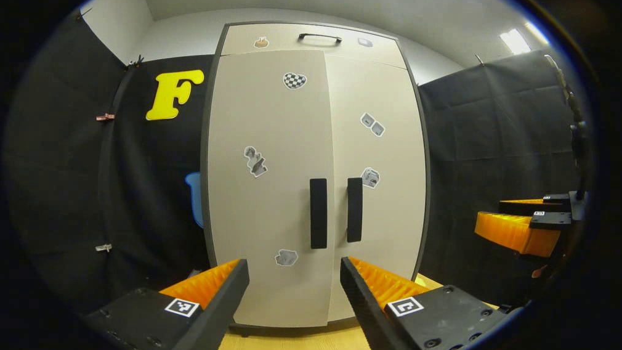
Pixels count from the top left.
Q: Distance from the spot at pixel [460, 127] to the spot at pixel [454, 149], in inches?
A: around 6.8 inches
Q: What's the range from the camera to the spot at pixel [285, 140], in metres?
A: around 0.362 metres
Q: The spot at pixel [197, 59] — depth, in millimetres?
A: around 818 millimetres
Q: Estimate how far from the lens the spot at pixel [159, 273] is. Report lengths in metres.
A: around 0.663 metres
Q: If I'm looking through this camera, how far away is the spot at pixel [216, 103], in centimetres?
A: around 36.2 centimetres
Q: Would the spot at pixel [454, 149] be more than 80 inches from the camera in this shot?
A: no
